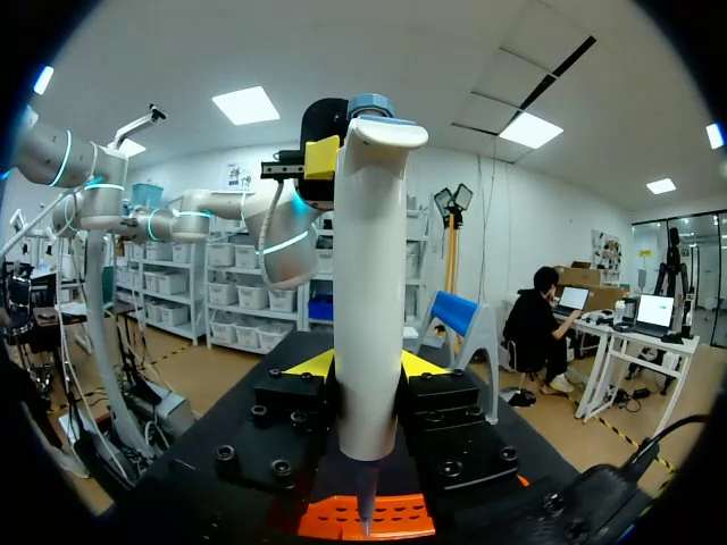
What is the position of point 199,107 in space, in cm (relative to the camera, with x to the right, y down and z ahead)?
(-183.4, -171.0, 168.1)

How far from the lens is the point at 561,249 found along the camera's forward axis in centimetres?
277.5

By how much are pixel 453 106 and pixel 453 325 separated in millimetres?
2254

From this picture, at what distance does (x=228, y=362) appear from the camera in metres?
1.988

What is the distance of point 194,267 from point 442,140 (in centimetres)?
333.3

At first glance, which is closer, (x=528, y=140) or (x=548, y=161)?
(x=528, y=140)

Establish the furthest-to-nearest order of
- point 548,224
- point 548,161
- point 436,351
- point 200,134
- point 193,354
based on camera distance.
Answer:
point 548,224 → point 548,161 → point 200,134 → point 193,354 → point 436,351

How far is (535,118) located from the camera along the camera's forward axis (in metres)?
1.620

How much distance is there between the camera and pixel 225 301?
221.3 cm

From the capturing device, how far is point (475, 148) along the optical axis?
2.615 m

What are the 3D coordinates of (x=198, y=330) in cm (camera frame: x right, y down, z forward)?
(-206.7, 80.4, 229.8)

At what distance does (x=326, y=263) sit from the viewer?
7.443 ft

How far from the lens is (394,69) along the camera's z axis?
1.450 meters

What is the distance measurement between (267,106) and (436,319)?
3020 millimetres

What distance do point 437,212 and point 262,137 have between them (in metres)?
2.446

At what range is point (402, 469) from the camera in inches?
11.11

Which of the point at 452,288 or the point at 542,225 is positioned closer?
the point at 452,288

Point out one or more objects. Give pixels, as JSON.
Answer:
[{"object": "pipette", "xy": [369, 285]}]
